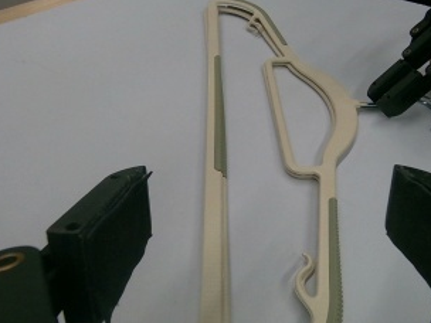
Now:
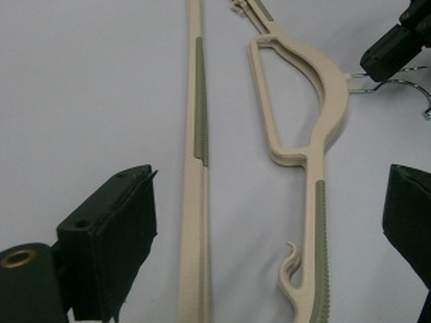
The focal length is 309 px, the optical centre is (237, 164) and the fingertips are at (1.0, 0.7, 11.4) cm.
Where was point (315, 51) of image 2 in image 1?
[326, 77]
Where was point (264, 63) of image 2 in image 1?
[279, 81]
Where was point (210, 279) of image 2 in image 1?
[230, 285]
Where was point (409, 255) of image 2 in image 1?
[412, 257]
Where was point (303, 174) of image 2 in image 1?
[316, 190]
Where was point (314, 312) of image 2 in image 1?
[328, 320]
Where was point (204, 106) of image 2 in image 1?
[223, 121]
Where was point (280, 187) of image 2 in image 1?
[295, 200]
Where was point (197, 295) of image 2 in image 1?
[219, 298]
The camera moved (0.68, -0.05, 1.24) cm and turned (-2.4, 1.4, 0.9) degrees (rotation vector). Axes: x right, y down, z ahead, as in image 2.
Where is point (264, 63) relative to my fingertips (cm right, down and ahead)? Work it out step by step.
Same point in image 1: (279, 81)
Lens distortion: small
Corrected for the turn = (279, 81) rotated by (2.4, -1.4, -0.9) degrees = (270, 67)
Disparity in x = 270 − 264 = 6 px, too small to triangulate
Depth ≈ 28.6 cm
Right of the camera = (x − centre x) × depth ÷ focal length = (264 − 237) × 28.6 ÷ 309 = 2.5 cm
Down from the camera = (y − centre y) × depth ÷ focal length = (63 − 164) × 28.6 ÷ 309 = -9.3 cm
From the fingertips = (right, down, depth) − fingertips = (2.5, -9.3, 28.6) − (1.0, 0.7, 11.4) = (1.5, -10.0, 17.2) cm
Would closing now pinch that exact spot? no
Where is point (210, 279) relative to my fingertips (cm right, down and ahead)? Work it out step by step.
Same point in image 1: (230, 285)
Lens distortion: small
Corrected for the turn = (230, 285) rotated by (2.4, -1.4, -0.9) degrees = (224, 271)
Disparity in x = 224 − 210 = 14 px
Pixels from centre = 224 − 237 = -13 px
Depth = (focal length × move right − pixels from centre × move ahead) ÷ disparity = (309 × 0.68 − (-13) × 1.24) ÷ 14 = (210.12 − (-16.12)) ÷ 14 = 226.24 ÷ 14 = 16.2 cm
Right of the camera = (x − centre x) × depth ÷ focal length = (210 − 237) × 16.2 ÷ 309 = -1.4 cm
Down from the camera = (y − centre y) × depth ÷ focal length = (279 − 164) × 16.2 ÷ 309 = 6.0 cm
From the fingertips = (right, down, depth) − fingertips = (-1.4, 6.0, 16.2) − (1.0, 0.7, 11.4) = (-2.4, 5.3, 4.8) cm
Would closing now pinch that exact spot? no
